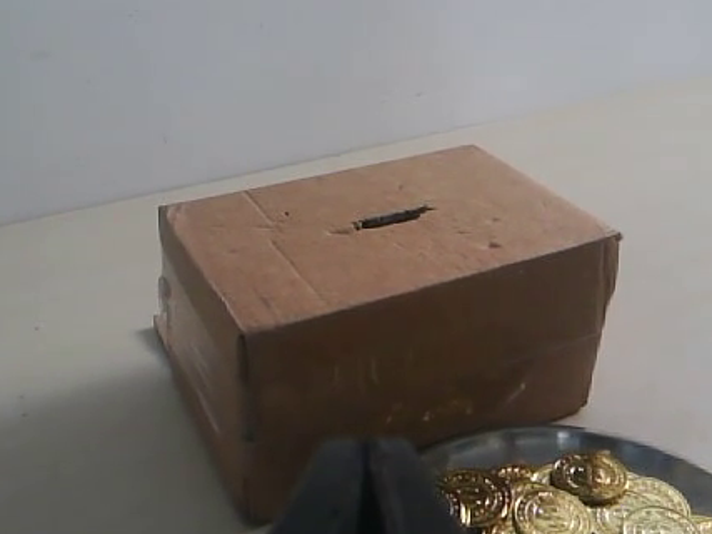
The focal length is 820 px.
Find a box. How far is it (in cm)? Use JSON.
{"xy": [417, 299], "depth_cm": 35.0}
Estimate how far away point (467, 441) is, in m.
0.398
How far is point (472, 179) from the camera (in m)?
0.445
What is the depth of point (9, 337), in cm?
50.0
